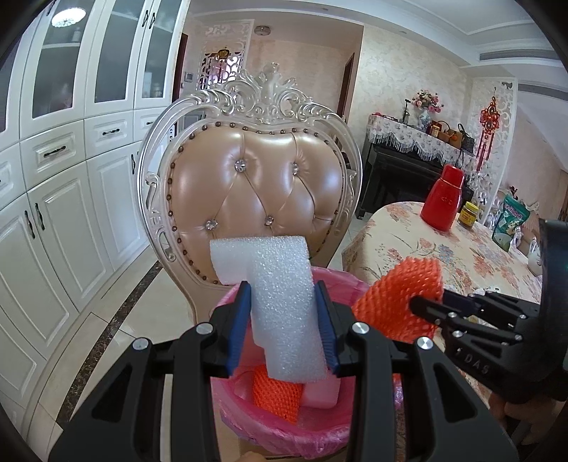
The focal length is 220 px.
Please compare the white foam block near x=280, y=302 and the spot at x=283, y=407 and say which is nearer to the camera. Format: JSON -> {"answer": "white foam block near x=280, y=302"}
What is the depth value of the spot at x=216, y=60? Answer in cm. Format: JSON -> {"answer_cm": 233}
Quick check: how far is the white foam block near x=280, y=302 from the spot at x=203, y=70? Answer in cm. Format: JSON -> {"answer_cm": 357}
